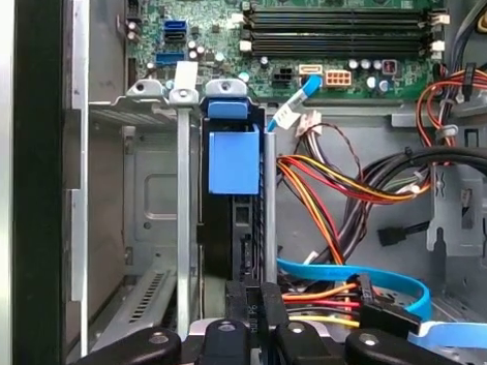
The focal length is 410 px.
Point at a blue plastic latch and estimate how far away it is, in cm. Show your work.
Location: (234, 154)
Endpoints: (234, 132), (234, 193)
Size in the image = 193 - 132 = 61 px
True size ≈ 2.6 cm
Distance from the camera = focal length × true size / size in the image = 410 × 2.6 / 61 = 17.5 cm
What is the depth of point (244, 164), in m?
0.173
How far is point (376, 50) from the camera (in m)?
0.309
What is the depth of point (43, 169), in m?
0.157
